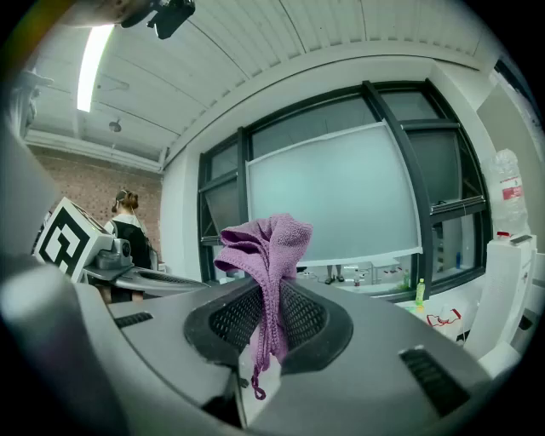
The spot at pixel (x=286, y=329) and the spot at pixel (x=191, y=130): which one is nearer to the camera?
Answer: spot at pixel (x=286, y=329)
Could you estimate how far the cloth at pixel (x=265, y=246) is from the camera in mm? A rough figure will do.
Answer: 106
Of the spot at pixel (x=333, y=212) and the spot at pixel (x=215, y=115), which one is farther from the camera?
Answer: spot at pixel (x=215, y=115)
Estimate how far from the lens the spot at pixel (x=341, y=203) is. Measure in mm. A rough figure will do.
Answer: 1049
